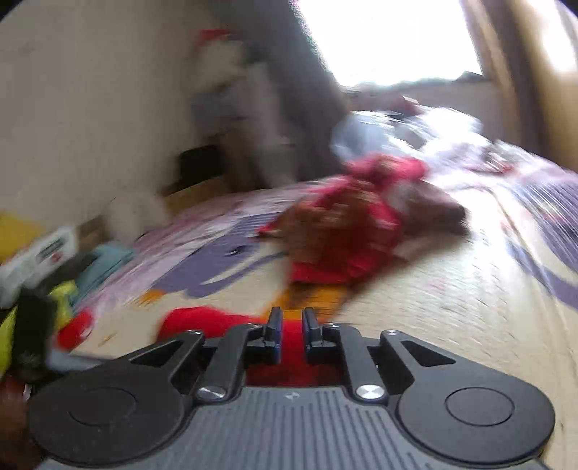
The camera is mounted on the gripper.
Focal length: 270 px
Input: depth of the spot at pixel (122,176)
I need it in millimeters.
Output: 1396 millimeters
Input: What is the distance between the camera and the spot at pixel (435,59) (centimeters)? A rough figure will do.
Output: 155 centimeters
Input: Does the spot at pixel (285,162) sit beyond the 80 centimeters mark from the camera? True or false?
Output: True
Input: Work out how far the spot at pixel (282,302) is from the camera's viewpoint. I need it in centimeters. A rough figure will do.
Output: 40 centimeters
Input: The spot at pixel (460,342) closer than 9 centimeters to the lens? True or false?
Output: False
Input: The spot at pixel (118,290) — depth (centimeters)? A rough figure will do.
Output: 71 centimeters
